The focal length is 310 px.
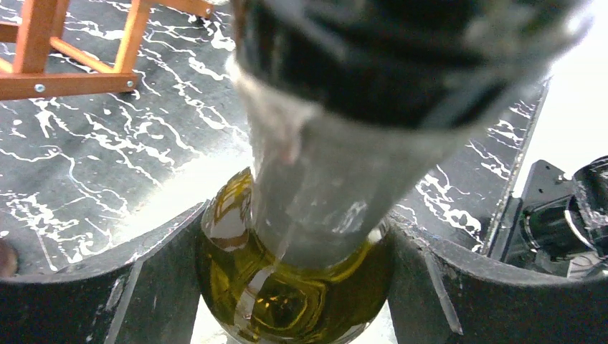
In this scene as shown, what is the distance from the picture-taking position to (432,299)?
90 mm

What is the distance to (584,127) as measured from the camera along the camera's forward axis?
1.471 ft

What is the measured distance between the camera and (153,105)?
369mm

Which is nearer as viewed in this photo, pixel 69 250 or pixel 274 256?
pixel 274 256

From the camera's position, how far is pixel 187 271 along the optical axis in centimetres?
11.7

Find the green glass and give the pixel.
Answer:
[287, 287]

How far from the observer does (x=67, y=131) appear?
34.1 centimetres

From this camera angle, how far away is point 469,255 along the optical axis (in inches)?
3.49

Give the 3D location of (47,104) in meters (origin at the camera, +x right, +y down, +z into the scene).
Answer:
(-0.287, -0.080, 0.351)

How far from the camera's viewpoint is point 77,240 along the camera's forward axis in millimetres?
297

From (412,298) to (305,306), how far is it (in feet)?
0.13

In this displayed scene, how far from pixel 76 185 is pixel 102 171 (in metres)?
0.03

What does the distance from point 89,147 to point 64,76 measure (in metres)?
0.08

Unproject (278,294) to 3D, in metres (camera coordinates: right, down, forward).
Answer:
(-0.006, 0.037, 0.097)

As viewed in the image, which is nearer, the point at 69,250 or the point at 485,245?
the point at 69,250

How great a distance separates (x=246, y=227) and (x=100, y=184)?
0.29 metres

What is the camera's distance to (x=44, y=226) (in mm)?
299

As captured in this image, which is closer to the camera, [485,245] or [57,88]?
[57,88]
